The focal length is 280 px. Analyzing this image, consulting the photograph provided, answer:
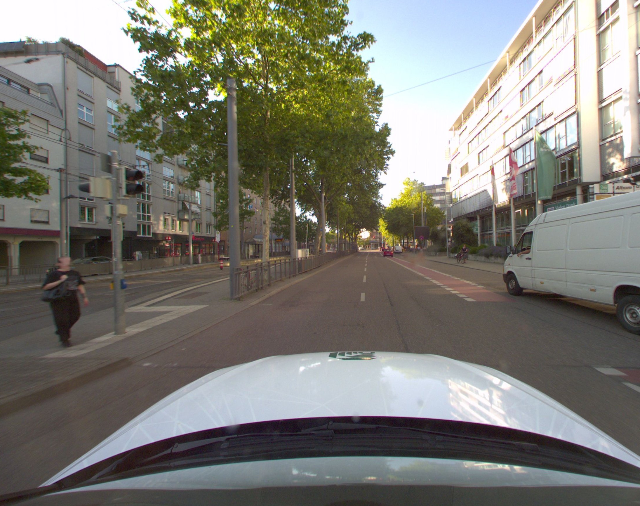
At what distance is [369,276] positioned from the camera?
14545 mm

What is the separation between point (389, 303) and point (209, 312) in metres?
4.55

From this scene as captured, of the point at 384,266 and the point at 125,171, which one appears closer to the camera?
the point at 125,171

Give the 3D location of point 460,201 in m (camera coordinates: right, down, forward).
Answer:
(26.81, -9.65, 50.92)

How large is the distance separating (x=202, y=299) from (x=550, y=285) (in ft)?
32.0

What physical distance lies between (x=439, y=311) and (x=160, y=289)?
11037 mm

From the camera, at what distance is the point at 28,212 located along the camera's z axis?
27255mm

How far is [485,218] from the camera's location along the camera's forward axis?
4481cm

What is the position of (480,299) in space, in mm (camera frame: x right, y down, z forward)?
(4630, 1311, 7746)

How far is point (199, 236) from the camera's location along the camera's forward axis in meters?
53.0

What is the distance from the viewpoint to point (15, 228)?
2640 centimetres

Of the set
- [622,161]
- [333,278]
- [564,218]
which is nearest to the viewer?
[564,218]

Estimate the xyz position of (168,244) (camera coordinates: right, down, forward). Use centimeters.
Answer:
(-2043, -121, 4123)

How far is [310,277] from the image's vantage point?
1497 cm

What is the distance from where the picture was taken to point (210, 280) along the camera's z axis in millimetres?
14335

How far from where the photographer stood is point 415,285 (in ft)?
35.8

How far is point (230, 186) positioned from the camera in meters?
9.99

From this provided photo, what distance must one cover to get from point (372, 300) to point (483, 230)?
46951mm

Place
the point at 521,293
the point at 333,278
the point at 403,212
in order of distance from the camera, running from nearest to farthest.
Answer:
the point at 521,293 → the point at 333,278 → the point at 403,212

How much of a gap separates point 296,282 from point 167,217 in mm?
39019

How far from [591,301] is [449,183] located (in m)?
59.1

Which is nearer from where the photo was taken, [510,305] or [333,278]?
[510,305]

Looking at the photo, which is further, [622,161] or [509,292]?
[622,161]
